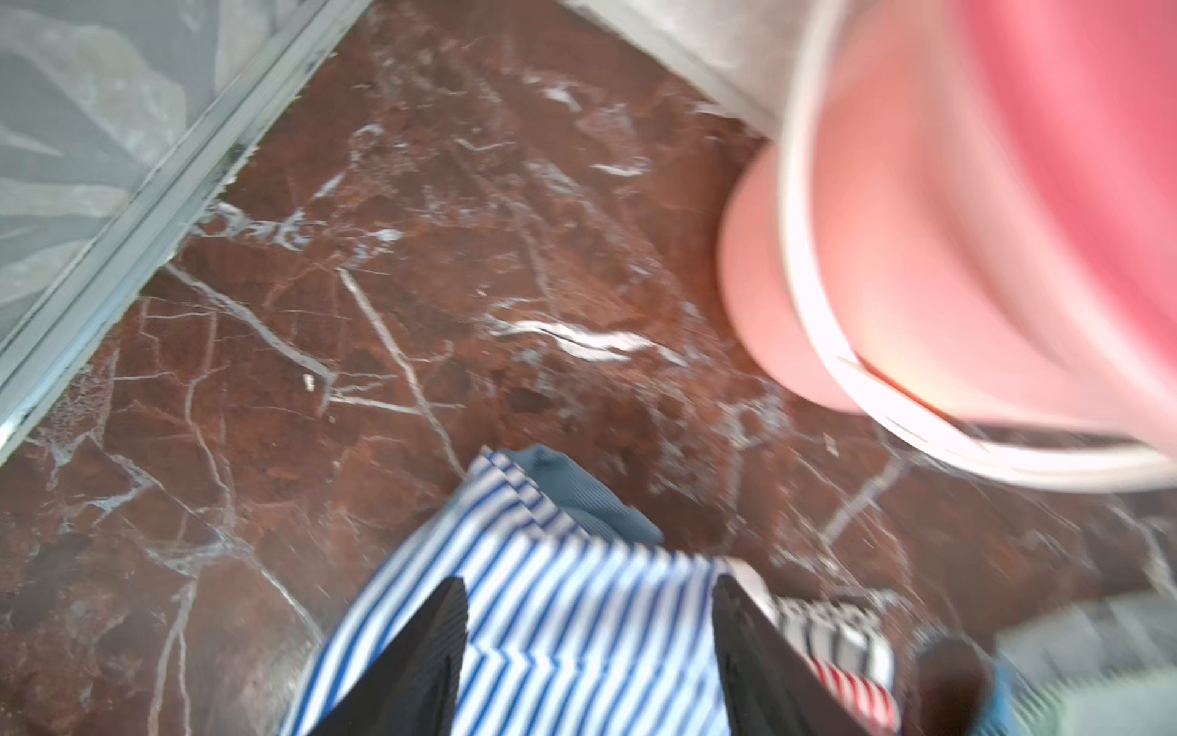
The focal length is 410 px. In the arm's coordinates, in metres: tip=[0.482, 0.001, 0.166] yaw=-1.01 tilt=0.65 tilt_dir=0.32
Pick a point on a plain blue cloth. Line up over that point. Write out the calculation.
Plain blue cloth: pixel (582, 497)
Where the gripper would land: (554, 529)
Error right in the picture ≈ 0.022 m
Error up in the picture ≈ 0.004 m
Picture right, in the arm's axes = (cos(yaw), sin(yaw)) = (cos(-1.01), sin(-1.01)) = (0.532, -0.847)
Picture up, in the arm's axes = (-sin(yaw), cos(yaw)) = (0.847, 0.532)
Move = error right × picture right + error up × picture up = 0.022 × (0.532, -0.847) + 0.004 × (0.847, 0.532) = (0.015, -0.017) m
Target = tip + move = (0.482, 0.001) + (0.015, -0.017) = (0.497, -0.016) m
Length of the move = √(0.015² + (-0.017)²) = 0.023 m
Lined up before moving (within 0.02 m)? 0.023 ≥ 0.02, so no
